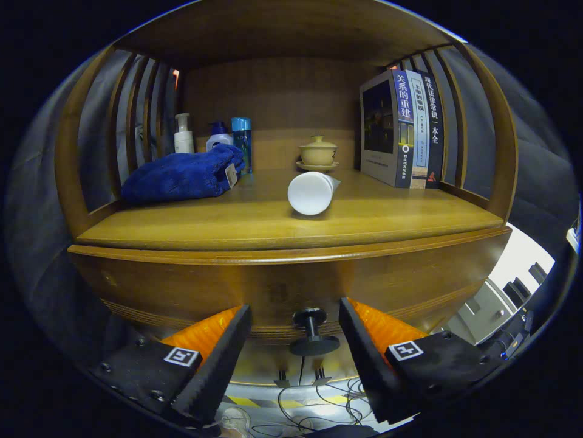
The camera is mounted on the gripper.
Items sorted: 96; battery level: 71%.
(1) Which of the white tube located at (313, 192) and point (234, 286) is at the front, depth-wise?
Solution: Point (234, 286)
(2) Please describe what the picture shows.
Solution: A two-fingered gripper with orange pads faces a wooden shelf holding a blue cloth, several bottles, a white cylindrical object, a lidded vessel and some upright books.
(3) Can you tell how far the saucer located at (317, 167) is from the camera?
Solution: 14.8 inches
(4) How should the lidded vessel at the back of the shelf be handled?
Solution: Gently, keeping it upright
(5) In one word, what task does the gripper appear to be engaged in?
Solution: Tidying
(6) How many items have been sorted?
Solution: 96 items
